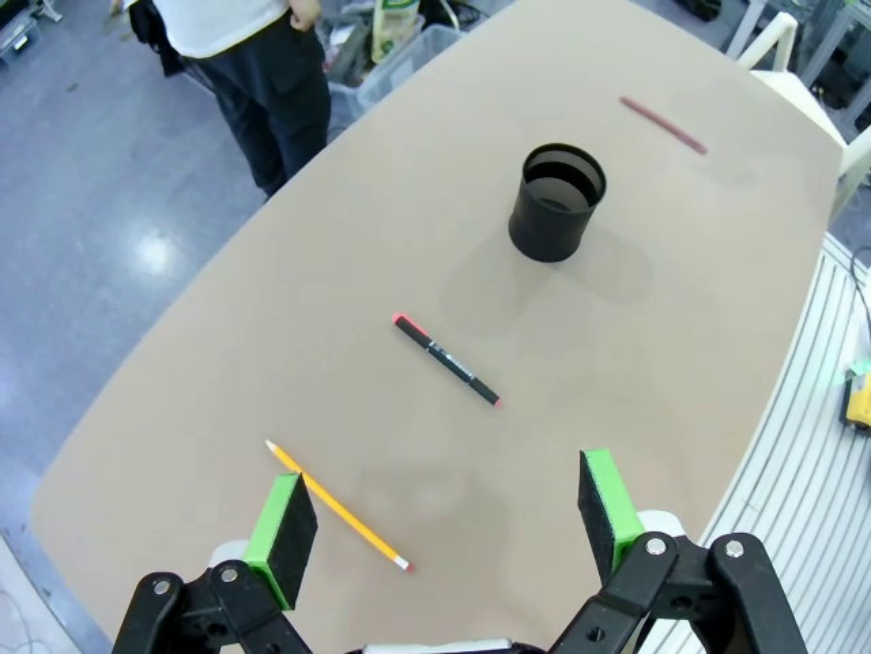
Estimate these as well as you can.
Input: Is the pen holder small enough across to fit a 4 centimetres opening? True or false?
Output: False
Input: Determine the distance from the black pen at [400, 319] to the pen holder at [564, 184]. Measure in centimetres. Roughly is fine. Don't use digits.
Output: Twenty-two centimetres
